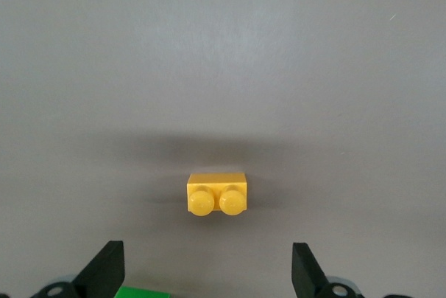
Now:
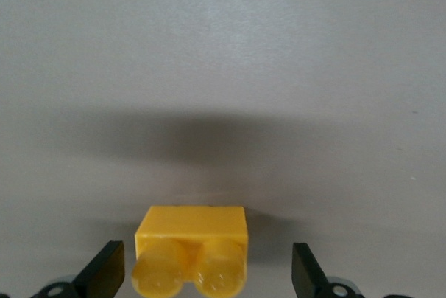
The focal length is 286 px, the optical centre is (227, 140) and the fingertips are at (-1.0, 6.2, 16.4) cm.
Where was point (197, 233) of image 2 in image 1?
[219, 183]
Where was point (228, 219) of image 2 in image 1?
[235, 177]
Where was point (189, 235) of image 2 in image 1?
[214, 184]
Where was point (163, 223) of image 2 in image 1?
[199, 180]
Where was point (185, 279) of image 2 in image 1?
[214, 207]
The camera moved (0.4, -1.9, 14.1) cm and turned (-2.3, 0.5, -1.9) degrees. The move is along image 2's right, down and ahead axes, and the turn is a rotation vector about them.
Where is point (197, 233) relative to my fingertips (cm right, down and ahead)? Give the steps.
Match in image 1: (219, 183)
Lens distortion: small
Corrected for the turn = (219, 183) rotated by (2.3, -0.5, 1.9) degrees = (215, 171)
Parallax in y = 171 - 233 = -62 px
Pixels from centre = 171 - 140 = 31 px
Depth = (focal length · move down - pixels from centre · move ahead) / parallax = (286 · (-1.9) - 31 · 14.1) / (-62) = (-543.4 - 437.1) / (-62) = -980.5 / (-62) = 15.8 cm
Right of the camera = (x - centre x) · depth / focal length = (197 - 227) · 15.8 / 286 = -1.7 cm
Down from the camera = (y - centre y) · depth / focal length = (233 - 140) · 15.8 / 286 = 5.1 cm
From the fingertips = (right, down, depth) - fingertips = (-1.7, 5.1, 15.8) - (-1.0, 6.2, 16.4) = (-0.7, -1.1, -0.6) cm
Would closing now pinch that exact spot? maybe
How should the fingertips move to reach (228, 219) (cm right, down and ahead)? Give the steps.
Match in image 1: (235, 177)
Lens distortion: small
Corrected for the turn = (235, 177) rotated by (2.3, -0.5, 1.9) degrees = (231, 166)
Parallax in y = 166 - 219 = -53 px
Pixels from centre = 166 - 140 = 26 px
Depth = (focal length · move down - pixels from centre · move ahead) / parallax = (286 · (-1.9) - 26 · 14.1) / (-53) = (-543.4 - 366.6) / (-53) = -910 / (-53) = 17.2 cm
Right of the camera = (x - centre x) · depth / focal length = (228 - 227) · 17.2 / 286 = 0.1 cm
Down from the camera = (y - centre y) · depth / focal length = (219 - 140) · 17.2 / 286 = 4.8 cm
From the fingertips = (right, down, depth) - fingertips = (0.1, 4.8, 17.2) - (-1.0, 6.2, 16.4) = (1.1, -1.4, 0.8) cm
Would closing now pinch that exact spot? maybe
